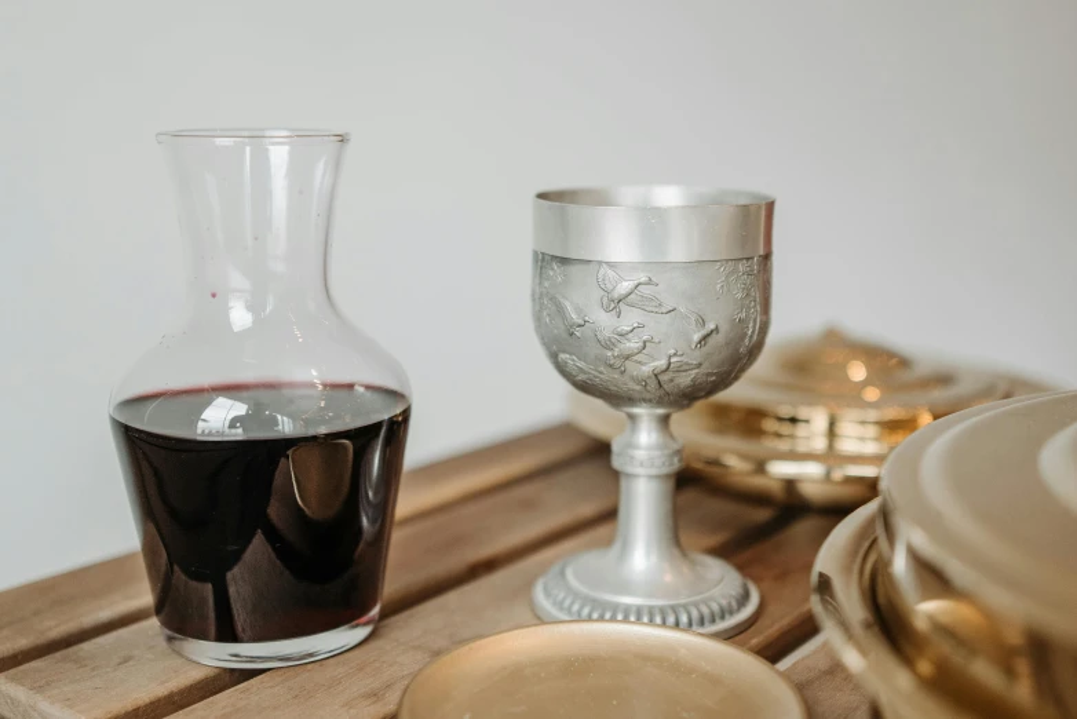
Q1. The pewter chalice near (652, 360) is less than 40 cm from camera, true?
A1. no

Q2. depth from camera for the goblet rim near (653, 197)
Roughly is fine. Use a full sentence.
A2. The goblet rim near (653, 197) has a depth from the camera of 65 cm.

Q3. how far apart the goblet rim near (653, 197) and the pewter chalice near (652, 360)
Roughly is fine. Use a full sentence.
A3. The 3D distance between the goblet rim near (653, 197) and the pewter chalice near (652, 360) comes to 8 cm.

Q4. distance from camera to the glass carafe near (259, 416)? Roughly is fine. Use a full sentence.
A4. The picture puts the glass carafe near (259, 416) at a depth of 57 cm.

Q5. I want to know how far point (649, 382) is from the camera. Roughly is fine. Use a full sentence.
A5. From the viewpoint of this photo, point (649, 382) is 60 cm away.

Q6. For this image, determine the depth of point (652, 424). Roughly is fine. Use a full sentence.
A6. Seen from the camera, point (652, 424) lies at a depth of 63 cm.

Q7. Depth estimate for point (287, 546), please. Roughly is fine. Use a full sentence.
A7. The z-distance from the camera to point (287, 546) is 57 cm.

Q8. dist point (616, 263) to the glass carafe near (259, 416)? Roughly is fine. Use a full sentence.
A8. The distance from point (616, 263) to the glass carafe near (259, 416) is 13 cm.

